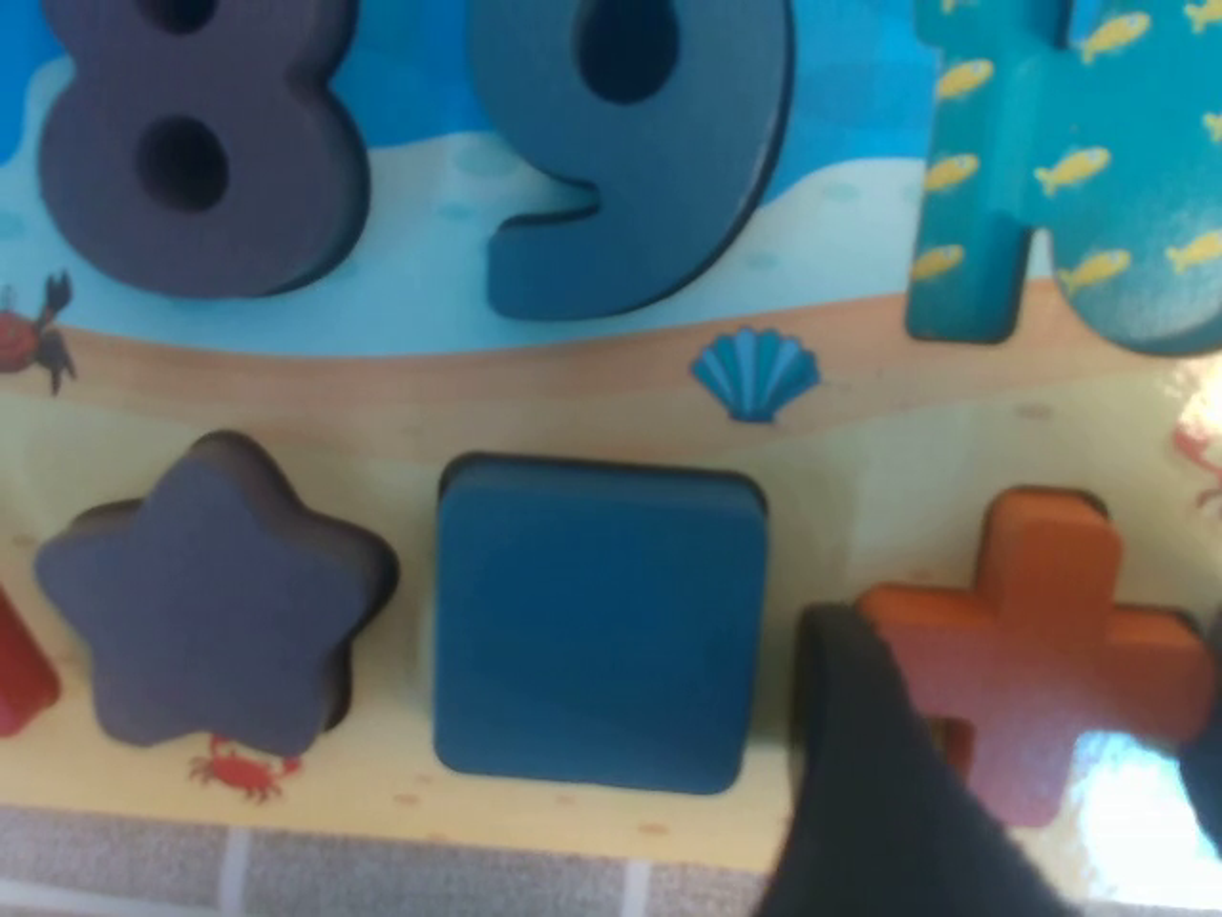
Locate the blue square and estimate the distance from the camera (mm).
column 604, row 619, 118 millimetres

